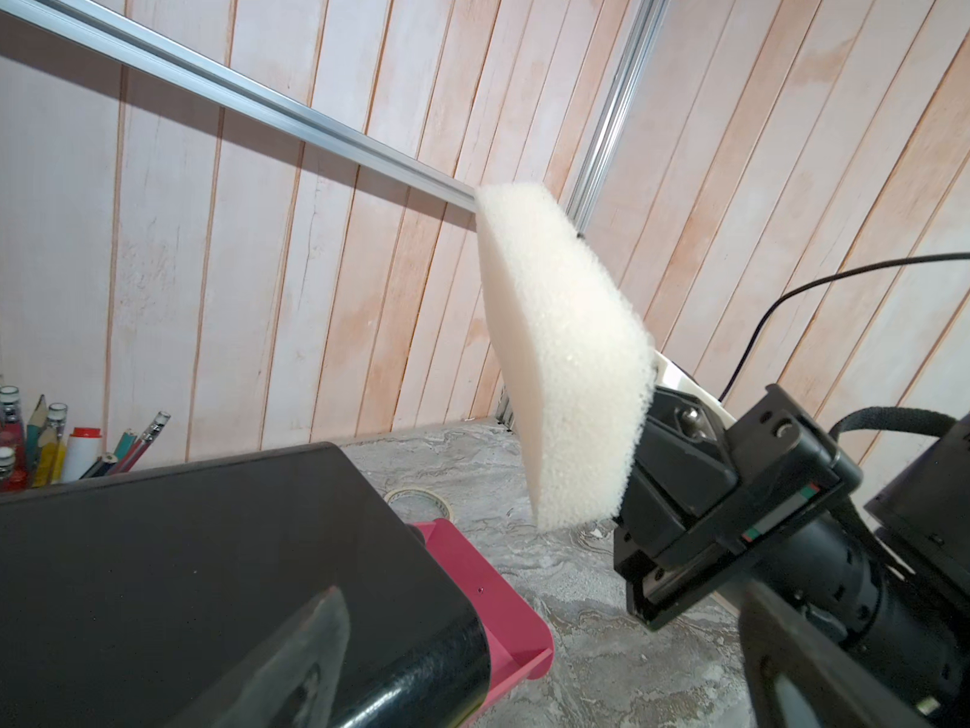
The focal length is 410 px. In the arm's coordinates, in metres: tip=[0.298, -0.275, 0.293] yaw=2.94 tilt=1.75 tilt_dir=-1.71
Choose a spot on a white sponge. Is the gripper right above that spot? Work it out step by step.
White sponge: at (569, 337)
Spot straight below the gripper: below the picture
Gap right in the picture ~ -0.012 m
Gap up in the picture ~ 0.013 m
Picture right, in the arm's axes = (cos(yaw), sin(yaw)) = (cos(2.94), sin(2.94)) = (-0.980, 0.200)
Picture up, in the arm's axes = (-sin(yaw), cos(yaw)) = (-0.200, -0.980)
Move = gap right * picture right + gap up * picture up = -0.012 * (-0.980, 0.200) + 0.013 * (-0.200, -0.980) = (0.009, -0.015) m
Goal = tip + move = (0.298, -0.275) + (0.009, -0.015) = (0.307, -0.290) m
Distance to move = sqrt(0.009**2 + (-0.015)**2) = 0.017 m
Lined up (within 0.02 m)? 0.017 < 0.02, so yes
